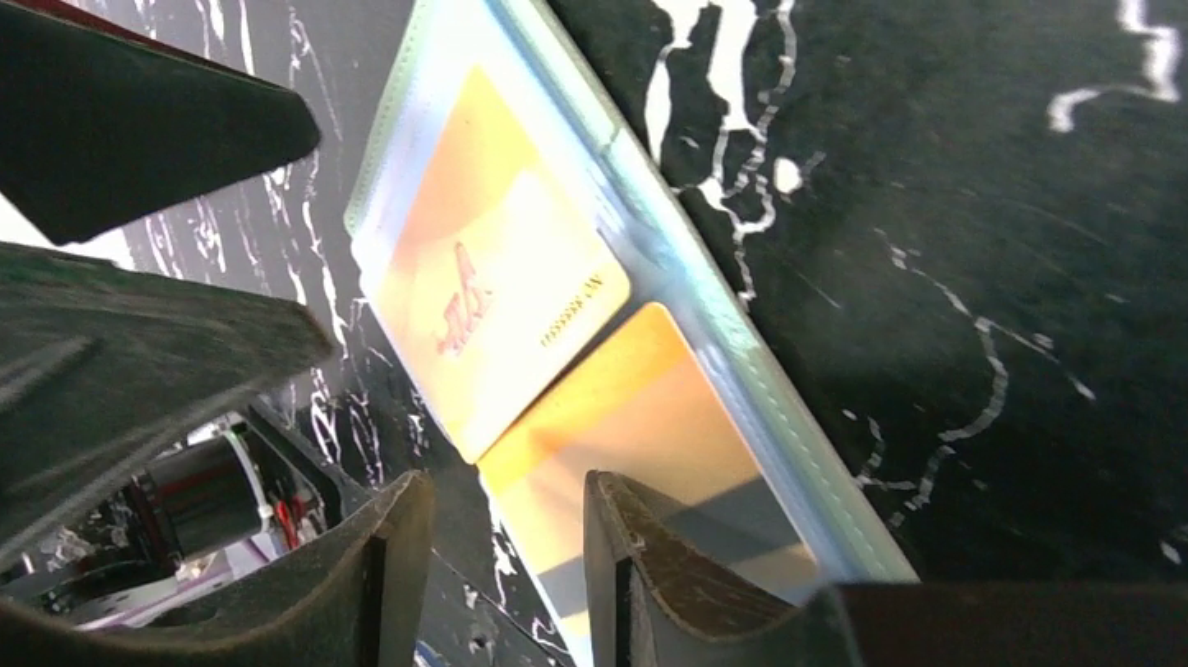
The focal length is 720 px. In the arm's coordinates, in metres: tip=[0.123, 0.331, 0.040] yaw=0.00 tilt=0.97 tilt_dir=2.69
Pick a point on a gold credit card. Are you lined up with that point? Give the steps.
Gold credit card: pixel (633, 419)
Where the gripper would land if lowered vertically: (563, 458)
Error right in the image ≈ 0.018 m
Error up in the image ≈ 0.018 m
Image right, in the arm's axes = (cos(yaw), sin(yaw)) = (cos(0.00), sin(0.00)) = (1.000, 0.000)
Image up, in the arm's axes = (-sin(yaw), cos(yaw)) = (0.000, 1.000)
Move = error right * image right + error up * image up = 0.018 * (1.000, 0.000) + 0.018 * (0.000, 1.000) = (0.018, 0.018) m
Target = tip + move = (0.123, 0.331) + (0.018, 0.018) = (0.141, 0.349) m
Distance to move = sqrt(0.018^2 + 0.018^2) = 0.025 m
Lined up (within 0.02 m)? 0.025 >= 0.02, so no
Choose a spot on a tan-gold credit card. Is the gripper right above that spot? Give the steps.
Tan-gold credit card: pixel (501, 286)
Where the gripper would land if lowered vertically: (563, 458)
Error right in the image ≈ -0.017 m
Error up in the image ≈ 0.036 m
Image right, in the arm's axes = (cos(yaw), sin(yaw)) = (cos(0.00), sin(0.00)) = (1.000, 0.000)
Image up, in the arm's axes = (-sin(yaw), cos(yaw)) = (0.000, 1.000)
Move = error right * image right + error up * image up = -0.017 * (1.000, 0.000) + 0.036 * (0.000, 1.000) = (-0.017, 0.036) m
Target = tip + move = (0.123, 0.331) + (-0.017, 0.036) = (0.106, 0.367) m
Distance to move = sqrt((-0.017)^2 + 0.036^2) = 0.040 m
Lined up (within 0.02 m)? 0.040 >= 0.02, so no
